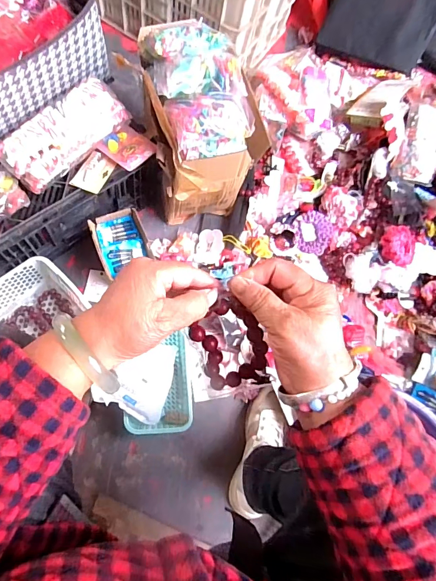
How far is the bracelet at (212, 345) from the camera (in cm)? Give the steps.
Endpoints: (224, 293), (265, 382)
Physical size ≈ 8.7 cm
Apparent size = sqrt((265 - 224)^2 + (382 - 293)^2) = 98 px
Focal length ≈ 370 px
Distance from the camera = focal length * physical size / apparent size = 370 * 8.7 / 98 = 32.8 cm
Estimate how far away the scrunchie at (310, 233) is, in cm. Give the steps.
Endpoints: (315, 210), (315, 255)
Physical size ≈ 10.8 cm
Apparent size = 255 - 210 = 45 px
Distance from the camera = focal length * physical size / apparent size = 370 * 10.8 / 45 = 88.8 cm
